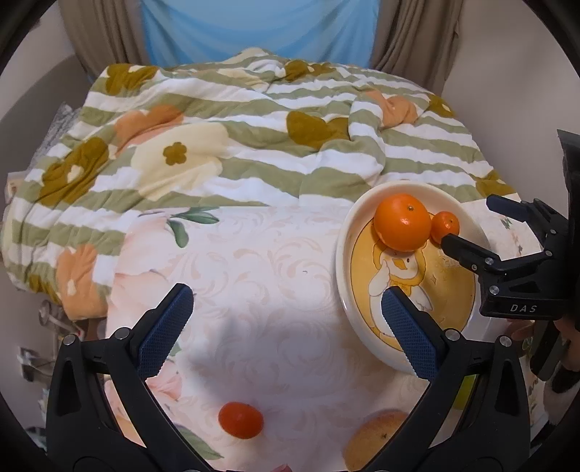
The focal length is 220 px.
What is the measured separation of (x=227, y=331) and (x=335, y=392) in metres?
0.110

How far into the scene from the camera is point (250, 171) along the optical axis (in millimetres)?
500

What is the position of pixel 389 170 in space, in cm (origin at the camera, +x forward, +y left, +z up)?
(53.2, -26.3, 13.5)

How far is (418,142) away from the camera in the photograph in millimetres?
614

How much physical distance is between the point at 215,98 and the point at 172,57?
2.623ft

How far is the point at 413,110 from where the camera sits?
0.663 metres

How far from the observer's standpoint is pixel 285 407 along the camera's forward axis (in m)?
0.140

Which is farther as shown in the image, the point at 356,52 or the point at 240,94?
the point at 356,52

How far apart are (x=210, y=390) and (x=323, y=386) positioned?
0.098 m

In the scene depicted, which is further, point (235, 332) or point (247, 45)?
point (247, 45)

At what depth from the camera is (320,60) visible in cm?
107.2

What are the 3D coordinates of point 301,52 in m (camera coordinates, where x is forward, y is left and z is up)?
(1.029, -0.078, 0.984)

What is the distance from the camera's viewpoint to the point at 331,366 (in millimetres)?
160

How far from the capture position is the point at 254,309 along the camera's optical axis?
18.5 cm

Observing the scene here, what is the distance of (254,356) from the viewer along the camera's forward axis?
164 mm

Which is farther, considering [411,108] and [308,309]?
[411,108]

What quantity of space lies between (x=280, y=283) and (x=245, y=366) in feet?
0.274

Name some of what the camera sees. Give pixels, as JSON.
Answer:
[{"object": "small tangerine", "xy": [241, 419]}]
